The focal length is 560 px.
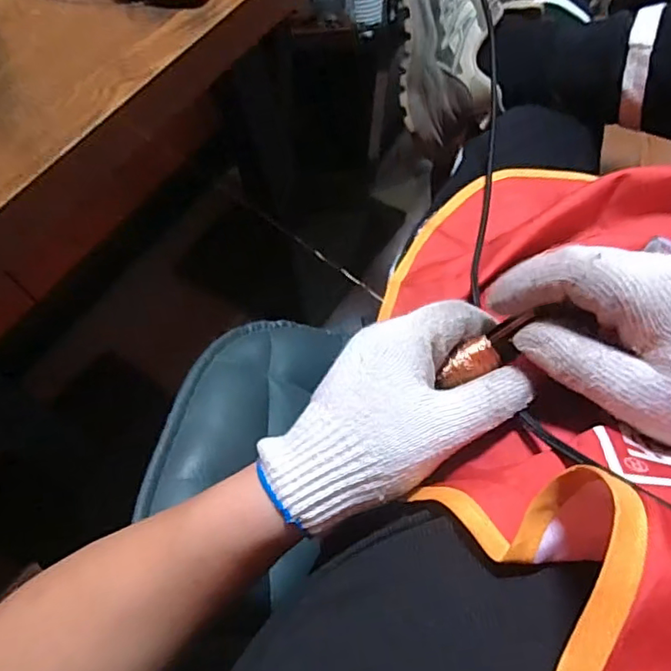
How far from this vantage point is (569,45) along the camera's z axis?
1.958 feet

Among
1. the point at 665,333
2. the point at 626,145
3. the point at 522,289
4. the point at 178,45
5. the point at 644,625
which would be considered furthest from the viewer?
the point at 626,145

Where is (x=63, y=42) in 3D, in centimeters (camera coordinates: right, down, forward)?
(-23.4, -25.0, 51.1)

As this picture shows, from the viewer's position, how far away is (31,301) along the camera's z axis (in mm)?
1167

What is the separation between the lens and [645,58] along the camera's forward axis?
0.549m

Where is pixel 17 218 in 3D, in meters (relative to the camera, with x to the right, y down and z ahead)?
(-0.618, -0.223, 1.132)

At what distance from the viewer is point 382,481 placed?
26.7cm

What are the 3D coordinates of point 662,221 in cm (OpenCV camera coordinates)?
(27.3, -9.3, 46.0)

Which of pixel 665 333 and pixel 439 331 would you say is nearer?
pixel 665 333

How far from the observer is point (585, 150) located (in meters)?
0.622

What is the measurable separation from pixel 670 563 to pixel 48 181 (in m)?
1.266

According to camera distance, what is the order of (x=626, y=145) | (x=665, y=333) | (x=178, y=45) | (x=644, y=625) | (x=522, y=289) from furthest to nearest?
1. (x=626, y=145)
2. (x=178, y=45)
3. (x=522, y=289)
4. (x=665, y=333)
5. (x=644, y=625)

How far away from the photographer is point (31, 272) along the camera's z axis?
116.3cm

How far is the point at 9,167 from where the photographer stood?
16.82 inches

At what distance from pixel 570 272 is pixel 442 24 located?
52.4cm

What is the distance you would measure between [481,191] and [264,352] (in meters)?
0.255

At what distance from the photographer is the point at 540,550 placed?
20.5cm

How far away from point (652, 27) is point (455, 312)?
1.466 feet

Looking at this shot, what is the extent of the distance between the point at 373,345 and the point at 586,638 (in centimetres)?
16.7

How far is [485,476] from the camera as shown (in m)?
0.252

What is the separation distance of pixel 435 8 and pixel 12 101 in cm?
47.0

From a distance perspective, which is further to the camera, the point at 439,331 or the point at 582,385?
the point at 439,331

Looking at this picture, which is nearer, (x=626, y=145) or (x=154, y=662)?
(x=154, y=662)
